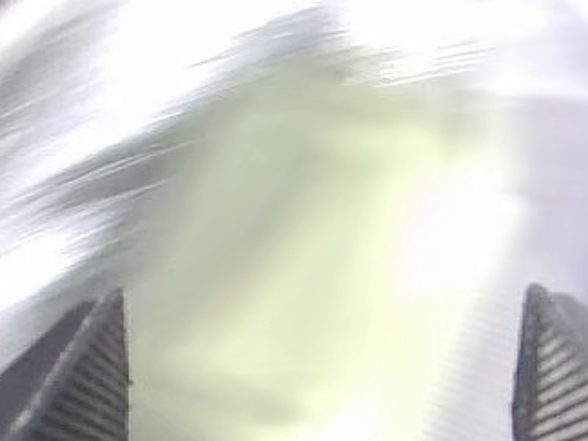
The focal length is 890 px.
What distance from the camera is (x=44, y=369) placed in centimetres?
9.7

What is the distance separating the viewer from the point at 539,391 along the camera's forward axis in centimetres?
10.9

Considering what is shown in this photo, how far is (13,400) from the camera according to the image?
9.2cm

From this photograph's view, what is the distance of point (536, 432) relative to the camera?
0.111 meters

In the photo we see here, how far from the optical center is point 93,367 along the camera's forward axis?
106 mm

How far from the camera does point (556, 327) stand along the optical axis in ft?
0.344
